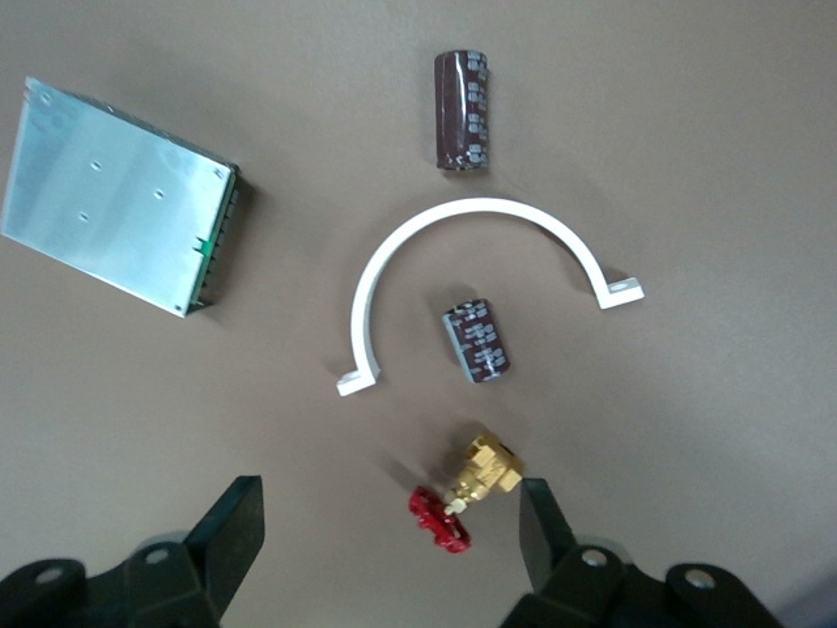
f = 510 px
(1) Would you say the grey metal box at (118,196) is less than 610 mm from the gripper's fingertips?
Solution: yes
